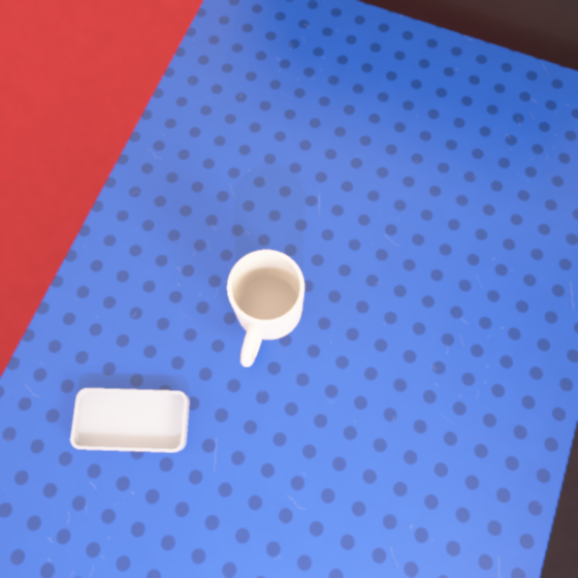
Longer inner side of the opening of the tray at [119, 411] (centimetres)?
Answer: 11
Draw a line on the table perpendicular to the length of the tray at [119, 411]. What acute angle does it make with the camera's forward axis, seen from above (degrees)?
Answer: 2
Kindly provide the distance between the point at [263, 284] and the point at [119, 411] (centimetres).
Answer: 20
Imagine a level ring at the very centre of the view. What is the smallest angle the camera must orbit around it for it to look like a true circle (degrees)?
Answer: 15
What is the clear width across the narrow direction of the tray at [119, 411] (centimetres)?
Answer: 5
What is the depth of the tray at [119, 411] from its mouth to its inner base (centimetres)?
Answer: 1
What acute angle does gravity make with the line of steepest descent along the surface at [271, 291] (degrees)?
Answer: 90
